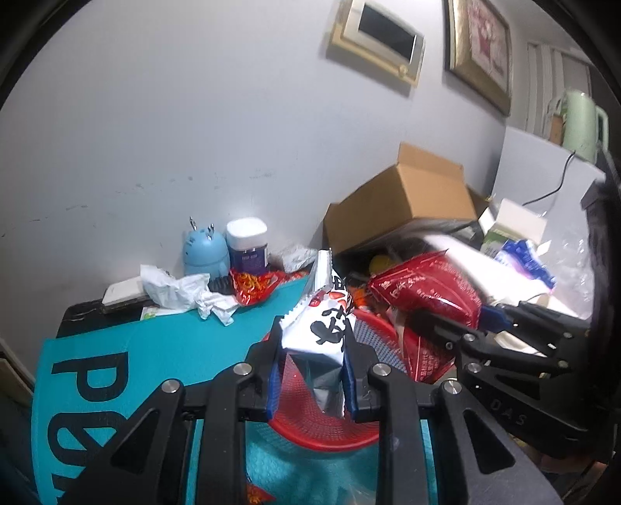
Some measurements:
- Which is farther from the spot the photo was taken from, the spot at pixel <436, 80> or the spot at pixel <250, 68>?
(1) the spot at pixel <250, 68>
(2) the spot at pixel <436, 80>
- (2)
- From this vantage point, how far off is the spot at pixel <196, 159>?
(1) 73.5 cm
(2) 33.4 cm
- (2)
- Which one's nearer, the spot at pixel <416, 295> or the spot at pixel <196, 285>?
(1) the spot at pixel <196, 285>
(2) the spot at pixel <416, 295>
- (2)
